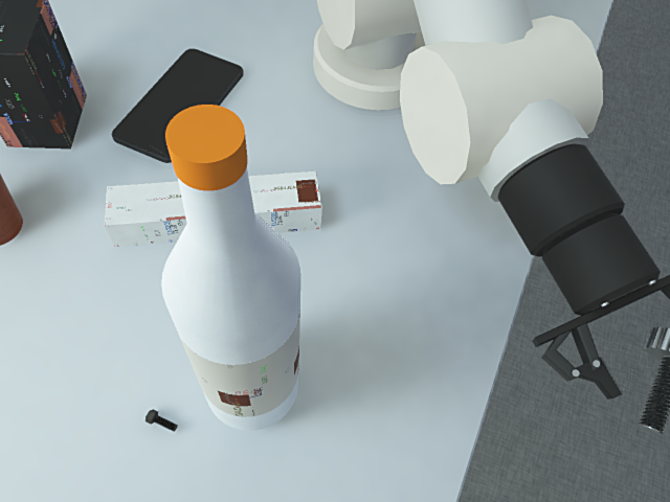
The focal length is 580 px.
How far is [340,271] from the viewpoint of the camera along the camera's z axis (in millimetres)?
540

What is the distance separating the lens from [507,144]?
41.8cm

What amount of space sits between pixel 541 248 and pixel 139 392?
33.2cm

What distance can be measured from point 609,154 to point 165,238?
4.574ft

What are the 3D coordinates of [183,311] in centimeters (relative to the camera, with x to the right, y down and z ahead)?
(-7.8, 3.1, 29.8)

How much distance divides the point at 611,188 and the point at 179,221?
0.35 meters

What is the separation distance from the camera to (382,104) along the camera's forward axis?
637mm

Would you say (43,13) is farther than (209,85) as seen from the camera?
No

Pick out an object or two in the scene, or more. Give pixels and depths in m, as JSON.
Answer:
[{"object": "box", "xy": [166, 218], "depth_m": 0.514}, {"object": "bolt", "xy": [160, 420], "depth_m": 0.453}, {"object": "bottle", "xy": [230, 276], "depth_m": 0.278}, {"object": "phone", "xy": [173, 96], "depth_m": 0.630}]

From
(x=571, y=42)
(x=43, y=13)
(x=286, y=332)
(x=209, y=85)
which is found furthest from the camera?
(x=209, y=85)

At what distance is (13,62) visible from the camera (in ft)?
1.63

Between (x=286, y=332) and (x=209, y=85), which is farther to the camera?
(x=209, y=85)

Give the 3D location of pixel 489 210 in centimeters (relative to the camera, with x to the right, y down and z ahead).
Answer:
(15.6, -4.1, 58.7)

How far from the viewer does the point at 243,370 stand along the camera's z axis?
0.34 metres

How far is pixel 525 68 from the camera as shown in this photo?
1.362ft

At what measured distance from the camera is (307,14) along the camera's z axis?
0.73 meters

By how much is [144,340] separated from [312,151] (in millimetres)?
257

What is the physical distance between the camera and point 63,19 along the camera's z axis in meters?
0.69
